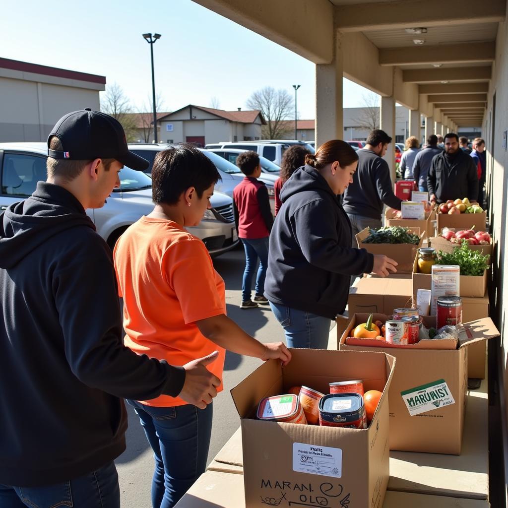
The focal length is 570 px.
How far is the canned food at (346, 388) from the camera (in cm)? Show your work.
Edge pixels: (329, 386), (363, 388)
Real size: about 13.1 cm
Size in the image = sqrt((363 - 329)^2 + (388 - 386)^2) = 34 px
Distance from the camera = focal length * real size / size in the image = 570 * 13.1 / 34 = 219.6 cm
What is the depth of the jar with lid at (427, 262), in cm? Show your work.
Edge pixels: (426, 247), (426, 274)
Real size: about 17.9 cm
Size in the image = 274 - 247 = 27 px
Distance from the camera = focal length * real size / size in the image = 570 * 17.9 / 27 = 377.9 cm
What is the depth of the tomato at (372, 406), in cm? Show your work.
Edge pixels: (380, 391), (368, 424)
Real size: about 12.9 cm
Size in the image = sqrt((380 - 368)^2 + (424 - 391)^2) = 35 px
Distance from the camera = focal length * real size / size in the image = 570 * 12.9 / 35 = 210.1 cm
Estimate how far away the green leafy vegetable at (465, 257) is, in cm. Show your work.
Edge pixels: (437, 252), (483, 274)
Real size: about 34.6 cm
Size in the image = sqrt((483 - 437)^2 + (274 - 252)^2) = 51 px
Distance from the camera = focal length * real size / size in the image = 570 * 34.6 / 51 = 386.7 cm
